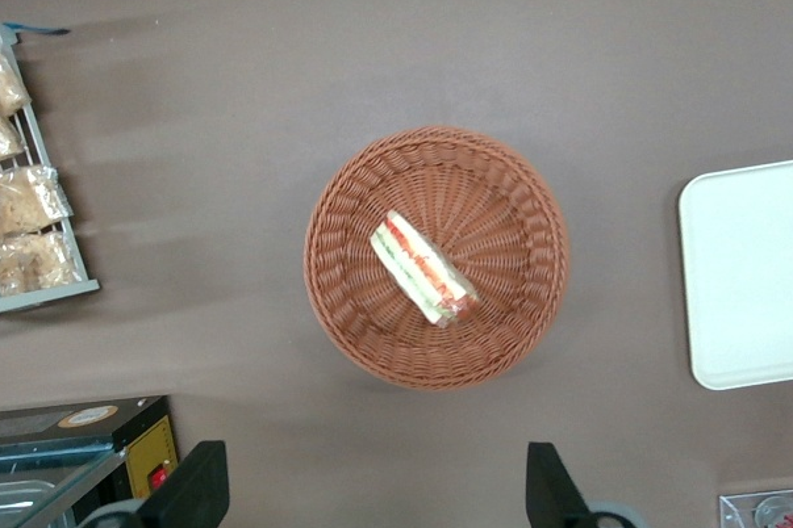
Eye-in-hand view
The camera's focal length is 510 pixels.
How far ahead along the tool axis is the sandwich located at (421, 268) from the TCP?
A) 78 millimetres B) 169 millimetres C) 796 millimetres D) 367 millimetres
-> D
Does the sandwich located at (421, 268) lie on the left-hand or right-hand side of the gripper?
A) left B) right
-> B
